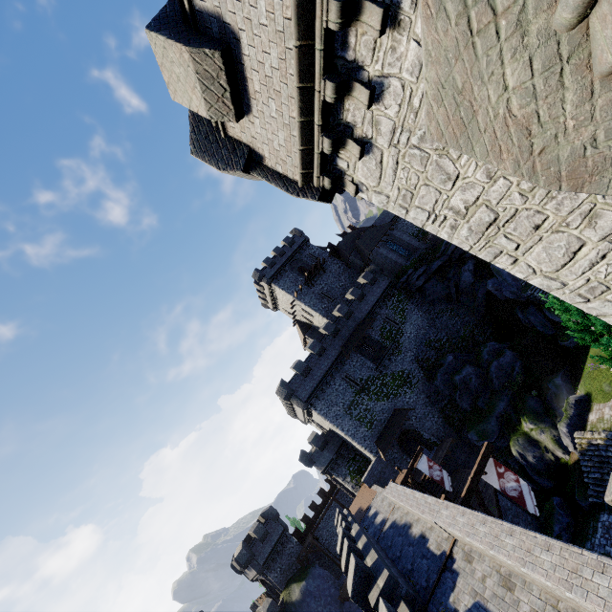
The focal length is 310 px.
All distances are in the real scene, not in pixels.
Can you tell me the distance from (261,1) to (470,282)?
38.6 meters

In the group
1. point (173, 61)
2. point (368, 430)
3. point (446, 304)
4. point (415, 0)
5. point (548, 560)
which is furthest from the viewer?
point (446, 304)

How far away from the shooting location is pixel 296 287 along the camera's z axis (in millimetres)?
47500

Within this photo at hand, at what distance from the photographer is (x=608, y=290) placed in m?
5.11

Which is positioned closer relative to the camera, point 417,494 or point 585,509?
point 417,494

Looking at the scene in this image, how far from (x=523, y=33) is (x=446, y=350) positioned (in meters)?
38.2

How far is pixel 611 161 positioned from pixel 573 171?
0.22 m

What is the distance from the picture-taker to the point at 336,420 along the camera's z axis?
111ft

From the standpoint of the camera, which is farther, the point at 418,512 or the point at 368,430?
the point at 368,430

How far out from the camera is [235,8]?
16.3 ft

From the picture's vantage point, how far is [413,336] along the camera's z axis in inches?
1492

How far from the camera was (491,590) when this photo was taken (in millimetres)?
9578

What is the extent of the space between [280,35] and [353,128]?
6.05ft

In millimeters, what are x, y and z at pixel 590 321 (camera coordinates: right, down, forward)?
(12805, 710, 13773)

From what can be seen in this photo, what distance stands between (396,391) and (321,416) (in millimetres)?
8999

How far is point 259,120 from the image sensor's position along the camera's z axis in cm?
656

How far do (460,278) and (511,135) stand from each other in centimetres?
3954

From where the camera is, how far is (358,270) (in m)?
48.8

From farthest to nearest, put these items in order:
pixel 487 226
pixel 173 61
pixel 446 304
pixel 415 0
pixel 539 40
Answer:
pixel 446 304, pixel 173 61, pixel 487 226, pixel 415 0, pixel 539 40

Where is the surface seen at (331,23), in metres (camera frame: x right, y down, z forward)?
(0.36, -4.00, 4.33)

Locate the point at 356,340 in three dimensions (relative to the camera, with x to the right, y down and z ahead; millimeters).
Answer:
(6014, 4181, 36656)

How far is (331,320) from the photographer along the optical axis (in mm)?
45031

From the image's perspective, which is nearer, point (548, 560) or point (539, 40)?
point (539, 40)
